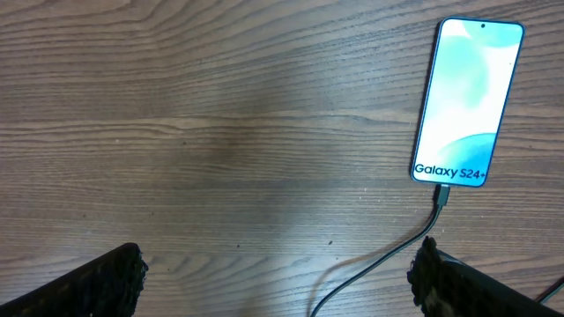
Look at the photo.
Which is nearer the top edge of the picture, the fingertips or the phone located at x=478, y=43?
The phone located at x=478, y=43 is nearer the top of the picture than the fingertips.
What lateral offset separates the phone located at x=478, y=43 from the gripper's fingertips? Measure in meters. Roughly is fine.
Looks like 0.18m right.
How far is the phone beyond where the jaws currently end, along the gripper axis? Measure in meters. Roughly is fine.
0.21m more.
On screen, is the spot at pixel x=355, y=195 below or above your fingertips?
The spot at pixel x=355, y=195 appears above the fingertips in the picture.
